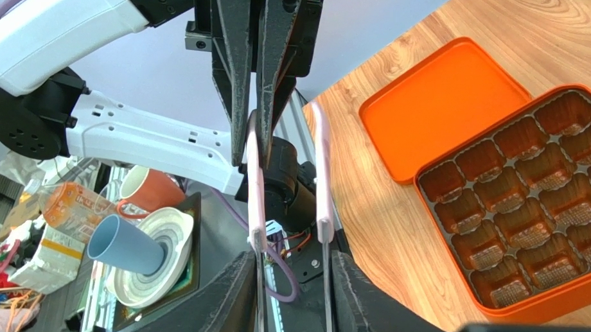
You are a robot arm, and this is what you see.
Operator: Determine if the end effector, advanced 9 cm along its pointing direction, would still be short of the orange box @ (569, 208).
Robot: Yes.
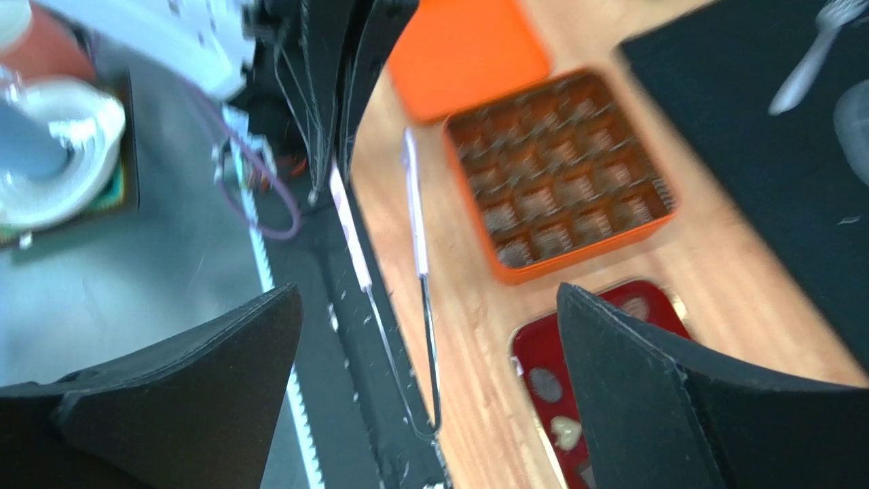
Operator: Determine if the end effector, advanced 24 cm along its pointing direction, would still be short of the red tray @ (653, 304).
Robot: No.
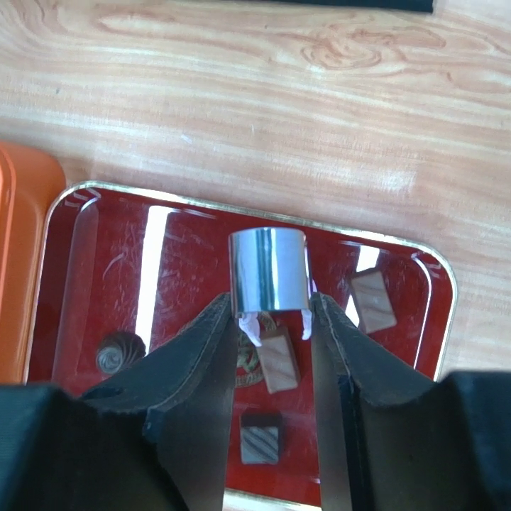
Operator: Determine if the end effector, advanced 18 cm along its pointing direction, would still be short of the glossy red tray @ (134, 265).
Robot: No.
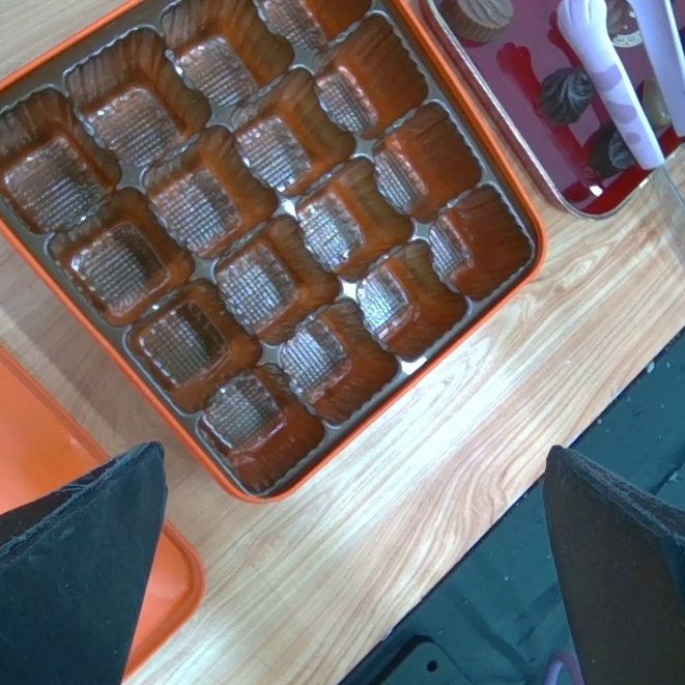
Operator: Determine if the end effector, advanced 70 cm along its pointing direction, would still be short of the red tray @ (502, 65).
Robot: No.
